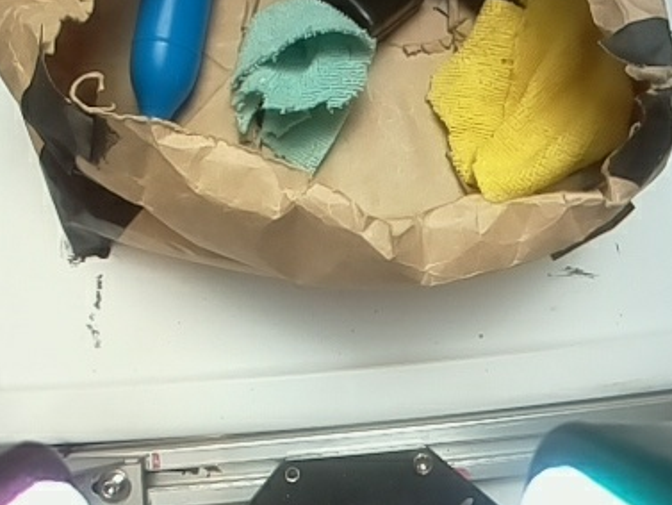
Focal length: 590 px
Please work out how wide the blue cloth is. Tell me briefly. Best guess: 2.2 inches.
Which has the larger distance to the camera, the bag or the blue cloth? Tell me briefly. the blue cloth
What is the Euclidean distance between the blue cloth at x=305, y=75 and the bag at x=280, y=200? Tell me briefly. Looks like 4.3 inches.
